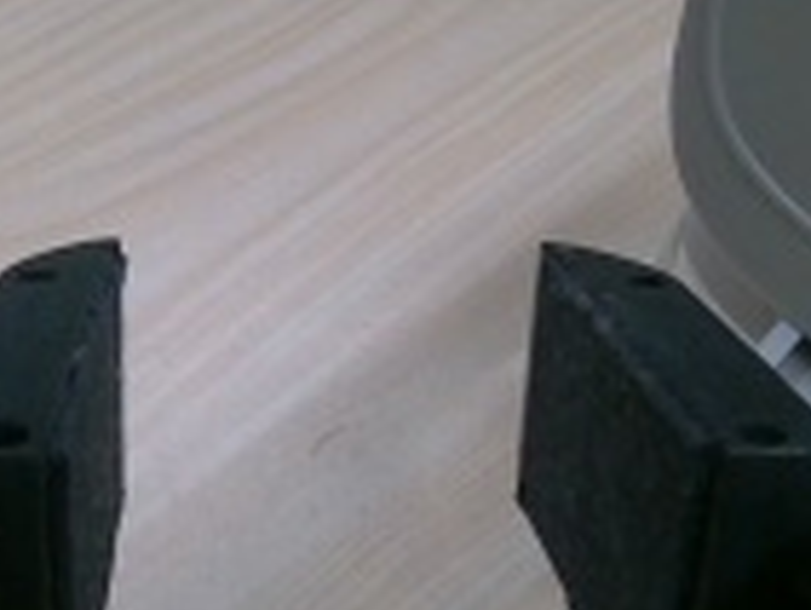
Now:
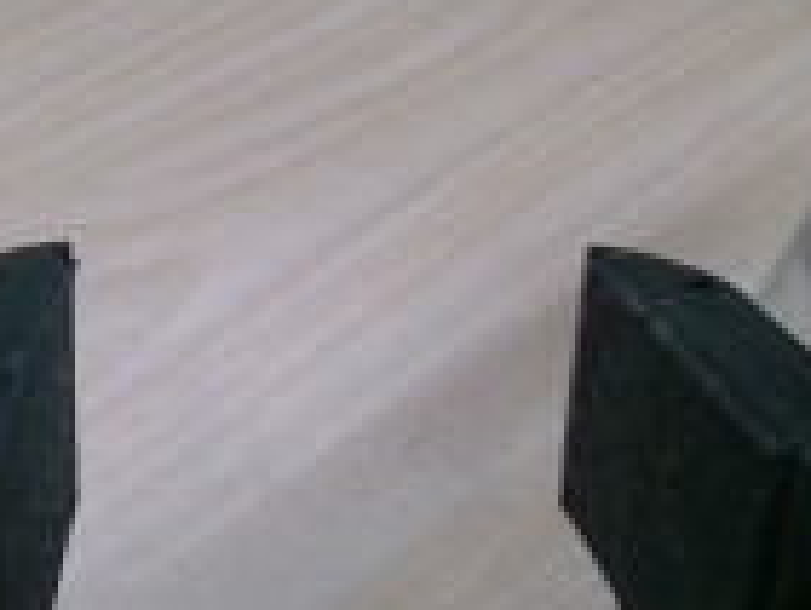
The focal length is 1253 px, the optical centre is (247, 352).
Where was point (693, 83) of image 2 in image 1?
[603, 62]
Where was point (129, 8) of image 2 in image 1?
[29, 12]
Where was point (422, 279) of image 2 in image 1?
[329, 275]
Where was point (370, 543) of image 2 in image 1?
[278, 548]
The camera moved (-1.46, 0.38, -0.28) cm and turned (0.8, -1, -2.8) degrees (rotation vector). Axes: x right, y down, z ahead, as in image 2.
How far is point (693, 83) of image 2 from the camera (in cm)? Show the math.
In image 1: (603, 62)
Lens distortion: small
With the camera's turn undone = (603, 62) rotated by (-0.8, 1, 2.8) degrees = (639, 97)
Shift in x = 639 - 693 = -54 px
Pixels from centre = 639 - 247 = 392 px
Depth = (focal length * move right - pixels from centre * move ahead) / shift = (1253 * (-1.46) - 392 * (-0.28)) / (-54) = (-1829.38 - (-109.76)) / (-54) = -1719.62 / (-54) = 31.8 cm
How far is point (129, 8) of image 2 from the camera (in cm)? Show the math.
In image 1: (29, 12)
Lens distortion: small
With the camera's turn undone = (29, 12) rotated by (-0.8, 1, 2.8) degrees = (69, 22)
Shift in x = 69 - 129 = -60 px
Pixels from centre = 69 - 247 = -178 px
Depth = (focal length * move right - pixels from centre * move ahead) / shift = (1253 * (-1.46) - (-178) * (-0.28)) / (-60) = (-1829.38 - 49.84) / (-60) = -1879.22 / (-60) = 31.3 cm
